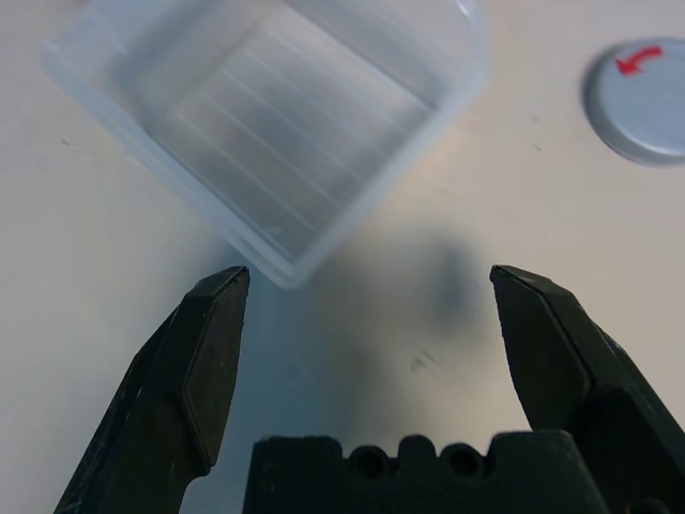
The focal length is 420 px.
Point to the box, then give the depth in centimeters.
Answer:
[280, 119], 16.4 centimeters

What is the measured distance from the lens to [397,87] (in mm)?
164

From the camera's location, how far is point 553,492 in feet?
0.18

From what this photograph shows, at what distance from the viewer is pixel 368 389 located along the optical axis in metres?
0.14

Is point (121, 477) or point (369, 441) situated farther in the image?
point (369, 441)

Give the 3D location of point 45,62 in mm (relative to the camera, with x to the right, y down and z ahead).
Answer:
(-123, -82, 177)

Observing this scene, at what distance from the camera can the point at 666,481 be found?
64 millimetres

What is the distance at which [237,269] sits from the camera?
0.12 meters

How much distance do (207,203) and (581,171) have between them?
13.5 cm

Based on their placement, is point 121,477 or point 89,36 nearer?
point 121,477

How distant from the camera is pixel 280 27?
0.17 metres

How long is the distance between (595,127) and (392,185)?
77 mm

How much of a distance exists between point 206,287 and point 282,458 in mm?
54

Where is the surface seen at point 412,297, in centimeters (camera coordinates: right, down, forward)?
(2.6, 1.4, 14.2)

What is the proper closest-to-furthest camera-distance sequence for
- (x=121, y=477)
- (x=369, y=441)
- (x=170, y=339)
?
(x=121, y=477) → (x=170, y=339) → (x=369, y=441)

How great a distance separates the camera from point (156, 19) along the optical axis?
0.18 m

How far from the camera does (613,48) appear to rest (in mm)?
159

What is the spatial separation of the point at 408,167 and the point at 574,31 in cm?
8.5
